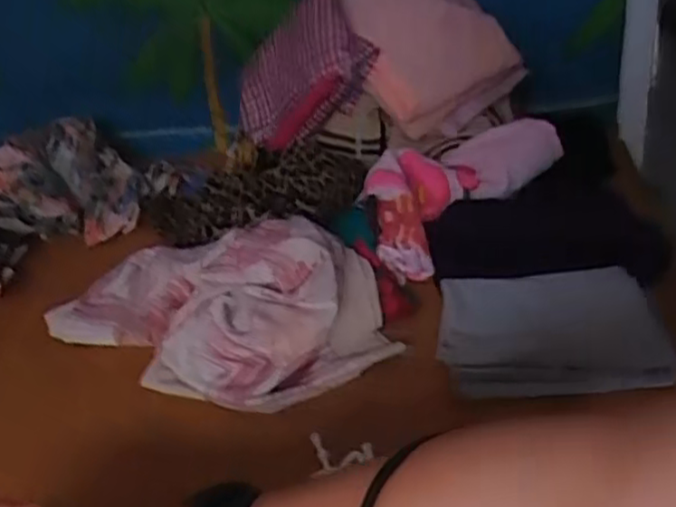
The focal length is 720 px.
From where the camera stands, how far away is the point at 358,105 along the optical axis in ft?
2.518

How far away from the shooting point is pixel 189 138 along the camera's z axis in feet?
3.300

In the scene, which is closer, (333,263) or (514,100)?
(333,263)

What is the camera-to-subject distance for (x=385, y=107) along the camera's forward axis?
77.2 cm

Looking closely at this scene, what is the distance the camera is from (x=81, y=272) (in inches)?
34.13

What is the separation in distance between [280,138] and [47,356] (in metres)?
0.346

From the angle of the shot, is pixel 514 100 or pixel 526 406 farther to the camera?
pixel 514 100

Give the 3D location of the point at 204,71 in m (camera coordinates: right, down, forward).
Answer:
(-0.179, -0.245, 0.982)

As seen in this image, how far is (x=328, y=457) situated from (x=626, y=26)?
793 mm

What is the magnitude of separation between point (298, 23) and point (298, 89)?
0.086 meters

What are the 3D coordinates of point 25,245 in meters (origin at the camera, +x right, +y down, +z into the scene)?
(-0.365, -0.009, 0.861)

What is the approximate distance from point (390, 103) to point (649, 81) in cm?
60.4

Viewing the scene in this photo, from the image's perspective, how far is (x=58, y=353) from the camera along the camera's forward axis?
27.09 inches

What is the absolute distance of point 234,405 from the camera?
0.582 m

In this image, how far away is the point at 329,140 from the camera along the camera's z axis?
2.677 ft

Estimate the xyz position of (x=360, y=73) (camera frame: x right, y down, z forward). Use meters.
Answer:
(0.023, -0.182, 0.729)

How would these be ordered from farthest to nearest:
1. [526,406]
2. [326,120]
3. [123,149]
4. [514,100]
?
[123,149] → [514,100] → [326,120] → [526,406]

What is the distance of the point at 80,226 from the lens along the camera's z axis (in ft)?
2.896

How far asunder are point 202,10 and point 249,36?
0.063 metres

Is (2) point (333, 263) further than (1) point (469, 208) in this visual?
No

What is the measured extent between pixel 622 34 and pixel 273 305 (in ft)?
2.259

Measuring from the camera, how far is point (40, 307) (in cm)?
77.4

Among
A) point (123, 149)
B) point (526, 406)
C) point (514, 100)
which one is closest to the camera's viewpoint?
point (526, 406)
